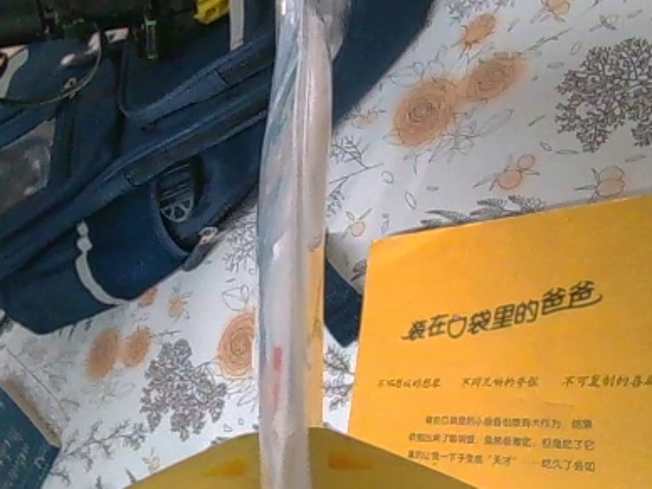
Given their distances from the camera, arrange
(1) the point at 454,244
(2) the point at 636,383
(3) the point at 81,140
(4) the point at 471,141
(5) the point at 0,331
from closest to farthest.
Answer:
(2) the point at 636,383 → (1) the point at 454,244 → (4) the point at 471,141 → (3) the point at 81,140 → (5) the point at 0,331

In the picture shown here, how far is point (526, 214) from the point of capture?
0.312 m

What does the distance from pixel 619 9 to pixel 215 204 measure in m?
0.251

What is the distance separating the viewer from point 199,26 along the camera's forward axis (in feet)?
1.413

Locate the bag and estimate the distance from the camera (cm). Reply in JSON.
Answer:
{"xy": [157, 130], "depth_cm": 42.2}

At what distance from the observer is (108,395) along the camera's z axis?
1.494 ft

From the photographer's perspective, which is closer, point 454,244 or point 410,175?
point 454,244

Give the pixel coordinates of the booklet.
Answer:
(289, 229)

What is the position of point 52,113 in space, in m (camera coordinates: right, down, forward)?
(-0.219, -0.105, 0.507)

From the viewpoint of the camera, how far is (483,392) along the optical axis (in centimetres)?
27.2

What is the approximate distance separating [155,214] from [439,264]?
20.8cm

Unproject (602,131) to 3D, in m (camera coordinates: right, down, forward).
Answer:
(0.125, -0.052, 0.305)

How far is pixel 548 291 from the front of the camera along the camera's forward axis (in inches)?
10.75

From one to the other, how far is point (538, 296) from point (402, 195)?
0.110 metres

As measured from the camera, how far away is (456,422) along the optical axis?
0.273 metres

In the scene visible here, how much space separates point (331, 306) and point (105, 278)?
7.44 inches

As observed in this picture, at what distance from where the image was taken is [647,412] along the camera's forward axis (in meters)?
0.235

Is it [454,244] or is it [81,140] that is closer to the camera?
[454,244]

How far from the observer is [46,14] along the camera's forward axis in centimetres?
37.8
